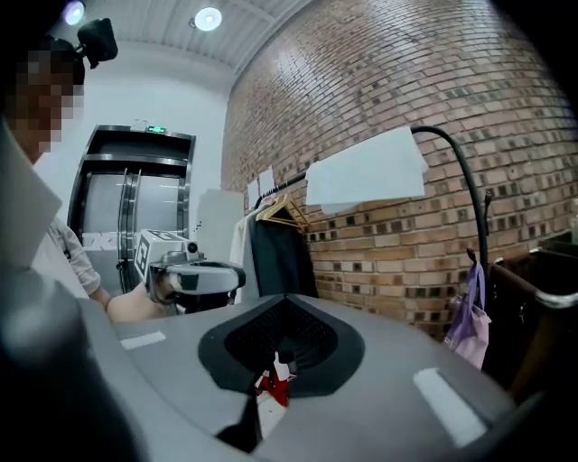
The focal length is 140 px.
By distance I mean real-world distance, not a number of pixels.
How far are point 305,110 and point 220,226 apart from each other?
4.248 ft

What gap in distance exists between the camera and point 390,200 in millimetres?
524

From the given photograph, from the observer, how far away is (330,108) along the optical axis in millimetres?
701

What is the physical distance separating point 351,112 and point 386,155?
50.8 centimetres

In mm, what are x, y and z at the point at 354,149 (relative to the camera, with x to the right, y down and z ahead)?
(242, -290, 432)

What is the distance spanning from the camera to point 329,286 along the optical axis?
75.9 cm

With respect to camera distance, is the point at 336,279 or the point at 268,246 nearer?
the point at 268,246

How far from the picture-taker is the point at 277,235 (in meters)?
0.595

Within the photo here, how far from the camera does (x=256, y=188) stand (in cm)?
132.5

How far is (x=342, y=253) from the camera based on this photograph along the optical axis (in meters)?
0.702

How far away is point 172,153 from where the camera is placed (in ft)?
5.680

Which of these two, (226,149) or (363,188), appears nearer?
(363,188)

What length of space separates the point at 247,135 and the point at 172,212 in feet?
5.479

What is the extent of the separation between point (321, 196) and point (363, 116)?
0.559 metres

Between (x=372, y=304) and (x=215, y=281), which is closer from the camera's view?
(x=215, y=281)

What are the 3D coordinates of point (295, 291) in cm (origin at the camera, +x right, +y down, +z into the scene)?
(3.1, 26.6, 54.5)

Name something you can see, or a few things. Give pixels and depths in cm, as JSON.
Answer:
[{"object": "cloth", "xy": [367, 171], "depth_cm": 40.3}]

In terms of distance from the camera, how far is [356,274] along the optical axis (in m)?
0.644
